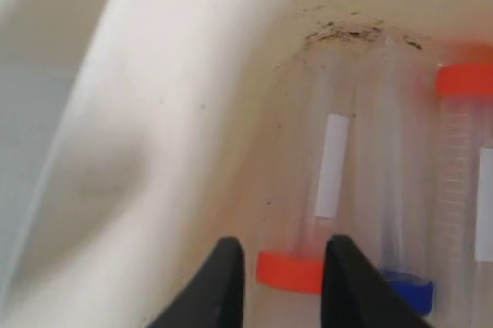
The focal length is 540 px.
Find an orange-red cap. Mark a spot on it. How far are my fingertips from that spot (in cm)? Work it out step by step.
Where the fingertips would meet: pixel (283, 276), depth ~ 12.0 cm
Orange-red cap: pixel (464, 80), depth ~ 22.5 cm
Forward = object depth - fingertip depth = 22.5 - 12.0 = 10.5 cm
Right of the fingertips ~ 7.5 cm
Down from the fingertips ~ -5.4 cm
Total distance = sqrt(forward**2 + right**2 + down**2) = sqrt(10.5**2 + 7.5**2 + (-5.4)**2) = 14.0 cm
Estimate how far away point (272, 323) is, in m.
0.246
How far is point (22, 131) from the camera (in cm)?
28.3
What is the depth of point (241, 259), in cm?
10.7
